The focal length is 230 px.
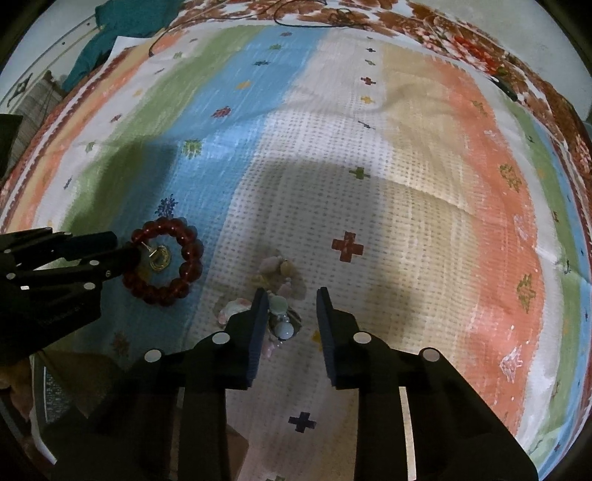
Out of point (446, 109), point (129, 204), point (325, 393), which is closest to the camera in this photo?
point (325, 393)

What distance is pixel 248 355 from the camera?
0.228 feet

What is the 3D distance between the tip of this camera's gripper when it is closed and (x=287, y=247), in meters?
0.04

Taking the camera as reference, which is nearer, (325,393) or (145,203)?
(325,393)

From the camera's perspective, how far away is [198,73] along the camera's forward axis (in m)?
0.23

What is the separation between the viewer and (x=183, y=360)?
0.217ft

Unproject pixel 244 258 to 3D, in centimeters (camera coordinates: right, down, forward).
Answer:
(-3.2, 1.0, 14.2)

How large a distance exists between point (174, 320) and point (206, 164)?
0.12 metres

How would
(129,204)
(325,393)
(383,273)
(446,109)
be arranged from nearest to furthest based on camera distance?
(325,393)
(383,273)
(129,204)
(446,109)

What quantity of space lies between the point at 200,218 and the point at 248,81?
0.604 feet

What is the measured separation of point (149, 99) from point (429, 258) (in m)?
0.37

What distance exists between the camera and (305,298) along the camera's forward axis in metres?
0.13

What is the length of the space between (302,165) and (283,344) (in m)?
0.12

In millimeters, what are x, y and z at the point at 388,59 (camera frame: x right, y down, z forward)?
(144, -281, 246)

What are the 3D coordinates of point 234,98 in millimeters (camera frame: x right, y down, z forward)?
(-65, -152, 203)

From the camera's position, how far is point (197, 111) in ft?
0.65

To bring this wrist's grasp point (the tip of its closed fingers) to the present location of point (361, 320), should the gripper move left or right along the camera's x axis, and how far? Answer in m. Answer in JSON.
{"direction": "right", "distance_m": 0.038}

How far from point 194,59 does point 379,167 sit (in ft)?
1.12

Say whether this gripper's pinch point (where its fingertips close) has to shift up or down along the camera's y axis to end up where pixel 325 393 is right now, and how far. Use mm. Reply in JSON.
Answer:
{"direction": "down", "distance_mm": 53}

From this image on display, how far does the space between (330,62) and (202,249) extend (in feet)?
0.92

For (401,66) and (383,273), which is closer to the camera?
(383,273)

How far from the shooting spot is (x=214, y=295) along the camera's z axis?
135 mm

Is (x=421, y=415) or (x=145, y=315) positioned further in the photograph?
(x=145, y=315)

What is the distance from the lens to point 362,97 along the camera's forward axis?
7.90 inches

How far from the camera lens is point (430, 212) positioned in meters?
0.15

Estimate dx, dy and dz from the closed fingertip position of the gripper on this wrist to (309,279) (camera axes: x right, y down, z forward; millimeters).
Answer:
(7, -14, 7)

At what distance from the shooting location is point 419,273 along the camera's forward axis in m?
0.14
